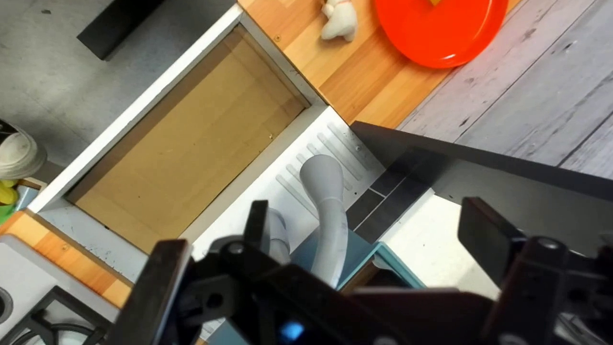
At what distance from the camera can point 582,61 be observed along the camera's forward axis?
0.290m

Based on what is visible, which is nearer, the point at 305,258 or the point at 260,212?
the point at 260,212

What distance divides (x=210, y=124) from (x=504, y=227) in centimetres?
43.1

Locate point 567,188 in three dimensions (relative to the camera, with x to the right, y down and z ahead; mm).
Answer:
(128, 8, 172)

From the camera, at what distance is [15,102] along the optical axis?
86.4 cm

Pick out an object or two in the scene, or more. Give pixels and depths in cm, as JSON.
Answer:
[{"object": "spout", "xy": [321, 177], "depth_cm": 29.6}]

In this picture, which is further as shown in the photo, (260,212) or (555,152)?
(555,152)

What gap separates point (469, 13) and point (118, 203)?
522 millimetres

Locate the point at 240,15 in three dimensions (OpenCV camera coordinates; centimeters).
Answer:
(-7.6, -18.2, 40.6)

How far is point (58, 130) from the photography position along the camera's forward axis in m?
0.896

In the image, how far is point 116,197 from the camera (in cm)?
48.9

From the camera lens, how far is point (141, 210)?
50.3 centimetres

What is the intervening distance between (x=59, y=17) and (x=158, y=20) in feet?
0.737

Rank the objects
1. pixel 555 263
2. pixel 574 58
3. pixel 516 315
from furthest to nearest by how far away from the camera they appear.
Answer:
pixel 574 58
pixel 555 263
pixel 516 315

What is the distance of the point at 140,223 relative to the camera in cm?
50.8

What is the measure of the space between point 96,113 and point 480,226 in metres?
0.991

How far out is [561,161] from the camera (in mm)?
235

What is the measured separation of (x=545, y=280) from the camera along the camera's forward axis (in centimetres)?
9.2
